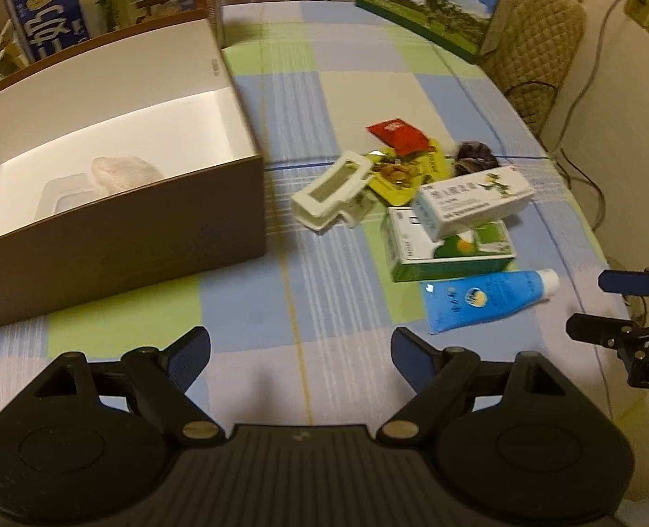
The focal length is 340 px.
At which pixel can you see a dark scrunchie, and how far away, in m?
(475,156), 0.332 m

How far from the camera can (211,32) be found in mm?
259

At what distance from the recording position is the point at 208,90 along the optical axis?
366mm

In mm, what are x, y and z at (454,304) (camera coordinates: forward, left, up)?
(272, -110, -35)

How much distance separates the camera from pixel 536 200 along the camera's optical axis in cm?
35.0

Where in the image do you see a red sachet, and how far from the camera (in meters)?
(397, 135), 0.331 meters

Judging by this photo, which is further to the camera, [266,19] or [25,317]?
[266,19]

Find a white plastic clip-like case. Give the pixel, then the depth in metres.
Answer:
[332, 190], 0.296 metres

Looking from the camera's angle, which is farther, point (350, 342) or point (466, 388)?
point (350, 342)

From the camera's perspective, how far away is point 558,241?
325 mm

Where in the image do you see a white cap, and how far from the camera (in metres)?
(550, 283), 0.264 metres

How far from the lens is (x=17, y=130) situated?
0.267 metres

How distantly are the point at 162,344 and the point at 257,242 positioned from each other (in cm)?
10.8

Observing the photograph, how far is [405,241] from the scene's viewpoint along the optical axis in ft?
0.871

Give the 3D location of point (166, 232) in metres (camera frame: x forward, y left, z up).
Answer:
(0.203, 0.101, 0.019)

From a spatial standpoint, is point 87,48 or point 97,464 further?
point 87,48

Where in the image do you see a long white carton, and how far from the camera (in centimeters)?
(475, 199), 26.1 centimeters

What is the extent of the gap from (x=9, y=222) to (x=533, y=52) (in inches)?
42.27

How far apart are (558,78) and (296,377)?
998mm

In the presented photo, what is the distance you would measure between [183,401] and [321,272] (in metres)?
0.213

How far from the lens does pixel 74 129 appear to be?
0.317m

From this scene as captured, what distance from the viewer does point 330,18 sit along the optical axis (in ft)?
1.649

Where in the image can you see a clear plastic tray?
(64, 195)
